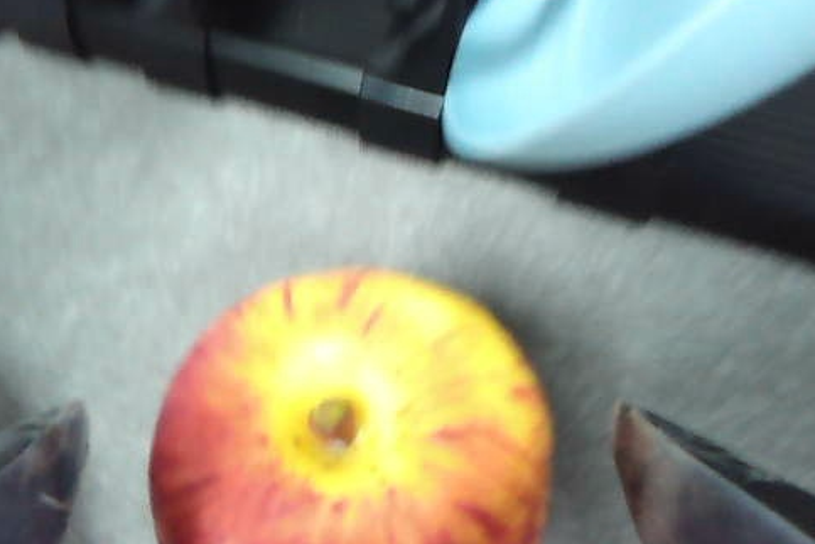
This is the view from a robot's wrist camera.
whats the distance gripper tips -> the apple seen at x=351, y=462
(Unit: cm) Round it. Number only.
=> 2
